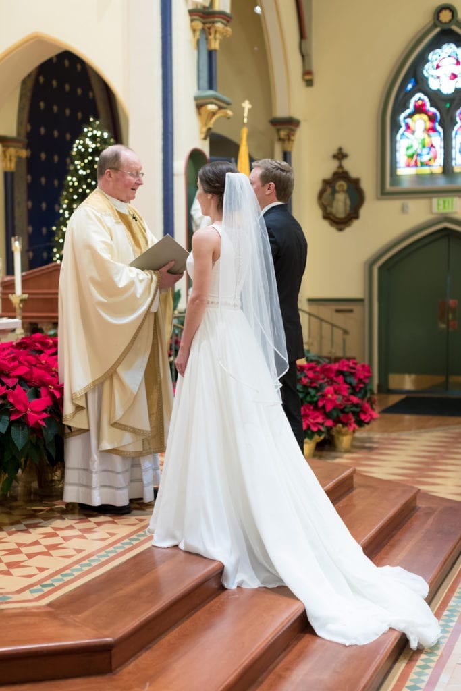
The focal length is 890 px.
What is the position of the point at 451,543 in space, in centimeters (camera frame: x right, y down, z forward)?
(127, 114, 508)

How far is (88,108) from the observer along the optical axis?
41.4ft

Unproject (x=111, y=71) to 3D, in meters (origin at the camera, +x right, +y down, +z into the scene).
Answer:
(-1.13, -2.61, 8.41)

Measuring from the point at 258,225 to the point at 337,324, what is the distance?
9419 millimetres

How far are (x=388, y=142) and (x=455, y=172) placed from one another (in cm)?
104

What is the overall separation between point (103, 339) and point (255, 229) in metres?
1.11

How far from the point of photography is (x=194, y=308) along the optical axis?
3930 millimetres

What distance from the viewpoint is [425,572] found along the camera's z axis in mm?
4508

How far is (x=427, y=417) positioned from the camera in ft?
34.0

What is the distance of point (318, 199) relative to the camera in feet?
43.3

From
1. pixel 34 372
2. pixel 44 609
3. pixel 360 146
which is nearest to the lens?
pixel 44 609

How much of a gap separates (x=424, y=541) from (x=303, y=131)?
9186mm

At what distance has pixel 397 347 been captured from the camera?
13.1m

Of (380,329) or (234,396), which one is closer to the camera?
(234,396)

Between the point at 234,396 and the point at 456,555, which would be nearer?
the point at 234,396

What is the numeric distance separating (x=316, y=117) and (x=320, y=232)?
5.63 feet

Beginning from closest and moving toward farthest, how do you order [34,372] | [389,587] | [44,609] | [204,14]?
[44,609] < [389,587] < [34,372] < [204,14]

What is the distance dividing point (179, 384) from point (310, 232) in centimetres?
959

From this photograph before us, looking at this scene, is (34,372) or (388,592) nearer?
(388,592)

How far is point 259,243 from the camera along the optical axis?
157 inches

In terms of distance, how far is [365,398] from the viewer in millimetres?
8039

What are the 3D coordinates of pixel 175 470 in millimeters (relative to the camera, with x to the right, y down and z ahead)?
(-242, 552, 3922)

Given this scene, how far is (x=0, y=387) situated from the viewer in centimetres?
452
